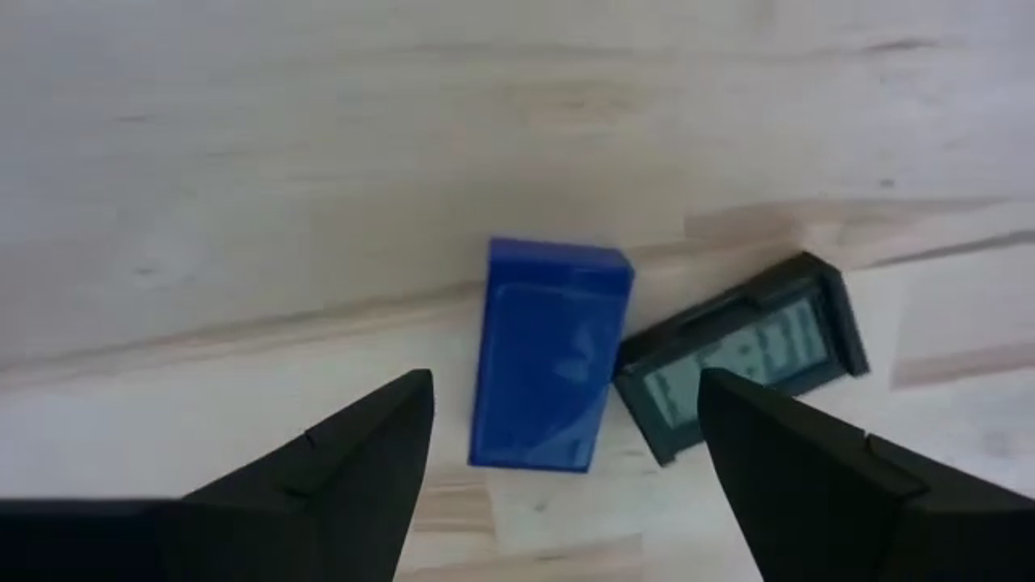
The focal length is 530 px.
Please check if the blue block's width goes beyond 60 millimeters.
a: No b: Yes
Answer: a
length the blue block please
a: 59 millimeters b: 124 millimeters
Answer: a
